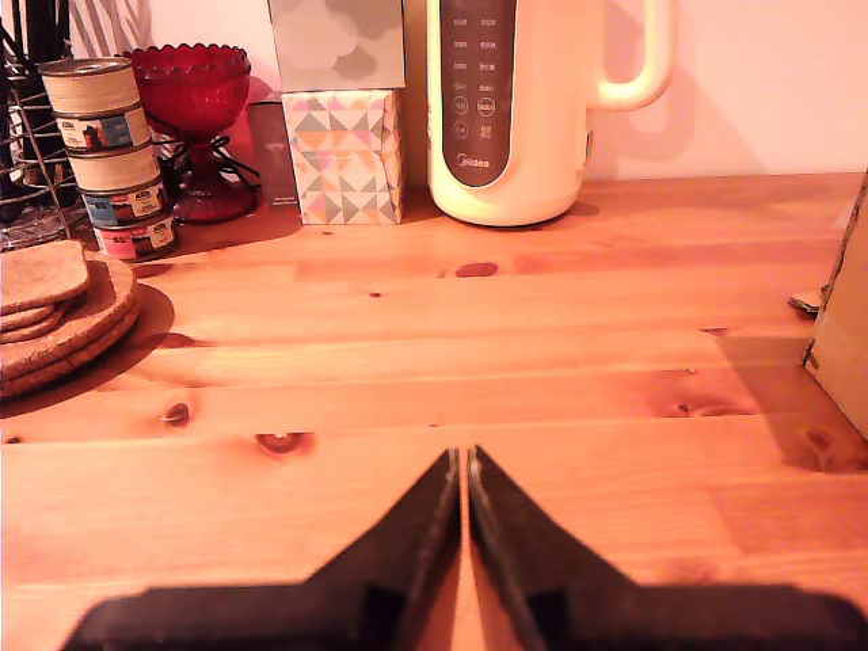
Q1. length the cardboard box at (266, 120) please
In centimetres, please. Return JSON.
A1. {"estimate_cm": 10.6}

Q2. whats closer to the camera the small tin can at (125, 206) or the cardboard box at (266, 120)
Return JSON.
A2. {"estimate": "small tin can"}

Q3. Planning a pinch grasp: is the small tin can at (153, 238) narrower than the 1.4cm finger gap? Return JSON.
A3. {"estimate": false}

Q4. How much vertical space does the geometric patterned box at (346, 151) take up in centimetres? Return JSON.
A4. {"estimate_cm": 11.2}

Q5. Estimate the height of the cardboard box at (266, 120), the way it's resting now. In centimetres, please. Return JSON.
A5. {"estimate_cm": 10.2}

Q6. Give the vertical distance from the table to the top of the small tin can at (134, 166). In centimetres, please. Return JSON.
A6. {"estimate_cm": 9.6}

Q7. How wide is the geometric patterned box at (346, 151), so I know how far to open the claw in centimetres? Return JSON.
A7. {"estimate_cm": 10.3}

